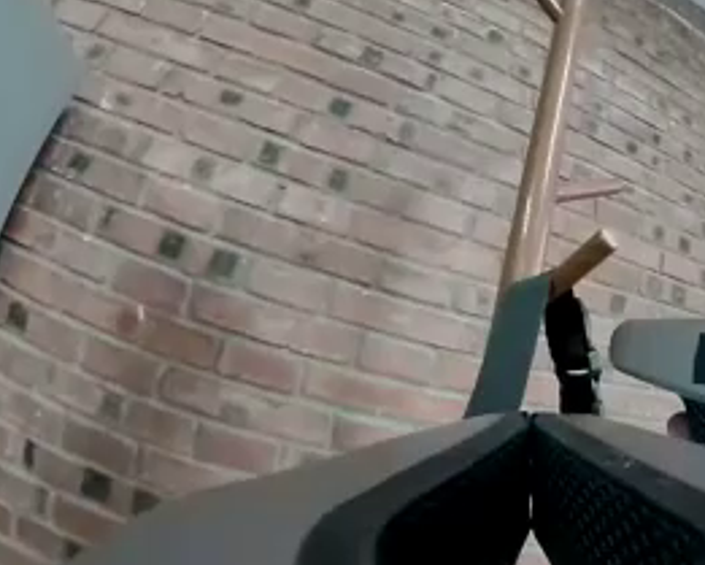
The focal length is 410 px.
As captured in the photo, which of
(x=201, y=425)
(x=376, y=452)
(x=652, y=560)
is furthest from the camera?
(x=201, y=425)

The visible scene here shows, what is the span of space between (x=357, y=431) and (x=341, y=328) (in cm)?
14.7

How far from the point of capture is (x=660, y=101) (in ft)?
2.37

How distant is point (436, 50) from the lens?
0.69 meters

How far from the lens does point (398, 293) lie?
625 millimetres

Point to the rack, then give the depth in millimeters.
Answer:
(544,125), 306 millimeters

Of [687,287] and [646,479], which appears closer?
[646,479]

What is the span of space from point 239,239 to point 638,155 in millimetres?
791

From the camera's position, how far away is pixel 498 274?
636 millimetres

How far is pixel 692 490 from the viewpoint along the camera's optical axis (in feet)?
0.18

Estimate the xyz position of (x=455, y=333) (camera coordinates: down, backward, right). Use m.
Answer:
(0.081, -0.621, 0.152)

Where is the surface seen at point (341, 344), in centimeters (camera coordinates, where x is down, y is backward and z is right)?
(8.8, -61.3, -1.7)

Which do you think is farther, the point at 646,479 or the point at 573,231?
the point at 573,231

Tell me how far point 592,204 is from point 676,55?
63.5 centimetres

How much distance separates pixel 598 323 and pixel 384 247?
1.308 feet

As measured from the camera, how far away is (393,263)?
0.63m

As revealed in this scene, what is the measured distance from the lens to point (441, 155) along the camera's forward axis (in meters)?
0.66

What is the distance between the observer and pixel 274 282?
2.027 ft
